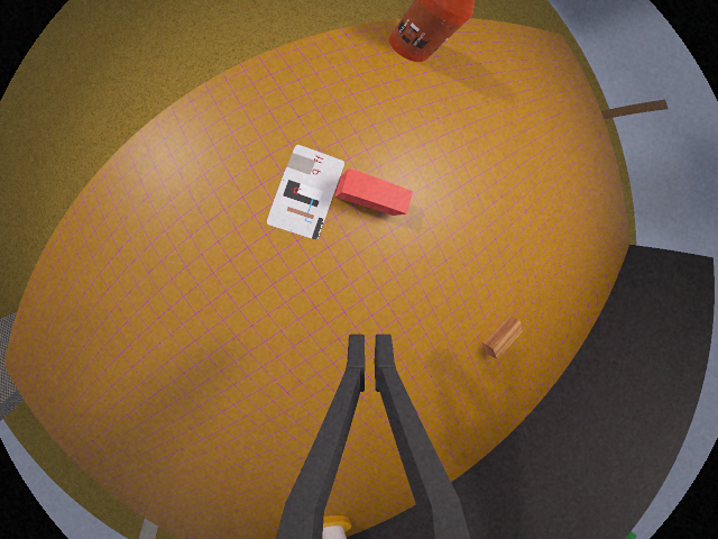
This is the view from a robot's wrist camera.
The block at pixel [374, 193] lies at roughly 21.6 cm from the camera.
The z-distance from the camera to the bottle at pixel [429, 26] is 16.7 cm.
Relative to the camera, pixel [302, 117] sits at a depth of 21.7 cm.
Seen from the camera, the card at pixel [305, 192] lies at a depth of 23.1 cm.
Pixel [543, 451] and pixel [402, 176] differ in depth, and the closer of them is pixel [402, 176].
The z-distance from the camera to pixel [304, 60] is 20.4 cm.
